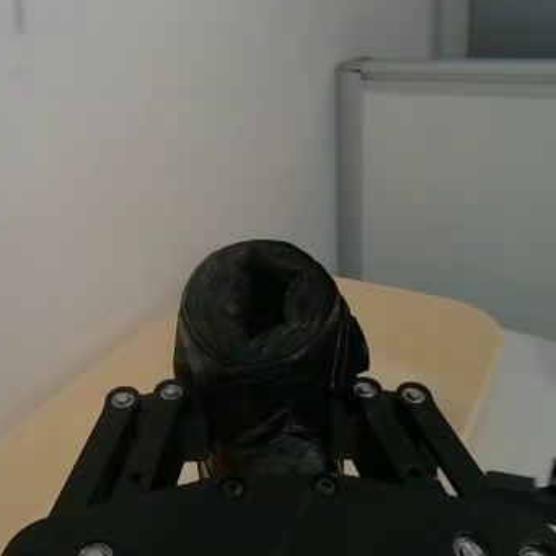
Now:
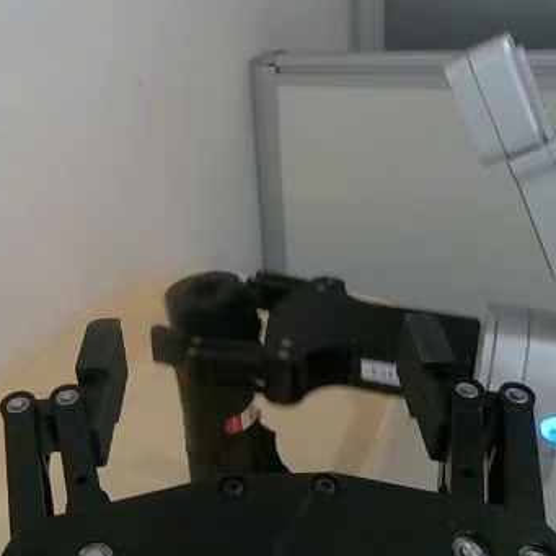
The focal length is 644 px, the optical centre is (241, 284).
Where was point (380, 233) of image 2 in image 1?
[459, 237]
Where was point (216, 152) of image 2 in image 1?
[300, 154]
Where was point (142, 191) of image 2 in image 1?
[231, 189]
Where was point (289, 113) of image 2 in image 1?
[372, 117]
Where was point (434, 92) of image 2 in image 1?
[521, 99]
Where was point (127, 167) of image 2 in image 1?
[220, 166]
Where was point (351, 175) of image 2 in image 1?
[432, 179]
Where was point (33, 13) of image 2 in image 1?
[145, 21]
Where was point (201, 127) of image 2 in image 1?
[288, 130]
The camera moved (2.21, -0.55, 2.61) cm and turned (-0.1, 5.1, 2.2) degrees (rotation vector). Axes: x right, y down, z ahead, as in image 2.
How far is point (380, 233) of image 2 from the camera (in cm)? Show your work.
Same point in image 1: (459, 237)
Lens distortion: small
Without the rotation = (459, 237) rotated by (0.1, -5.1, -2.2) degrees = (395, 230)
Disparity in x = 395 - 380 = 15 px
Pixels from centre = 395 - 241 = 154 px
Depth = (focal length × move right - pixels from centre × move ahead) / disparity = (644 × 2.21 - 154 × 2.61) / 15 = (1423.24 - 401.94) / 15 = 1021.3 / 15 = 68.1 cm
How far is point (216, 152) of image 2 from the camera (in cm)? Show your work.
Same point in image 1: (300, 154)
Lens distortion: small
Without the rotation = (300, 154) rotated by (0.1, -5.1, -2.2) degrees = (238, 152)
Disparity in x = 238 - 216 = 22 px
Pixels from centre = 238 - 241 = -3 px
Depth = (focal length × move right - pixels from centre × move ahead) / disparity = (644 × 2.21 - (-3) × 2.61) / 22 = (1423.24 - (-7.83)) / 22 = 1431.07 / 22 = 65.0 cm
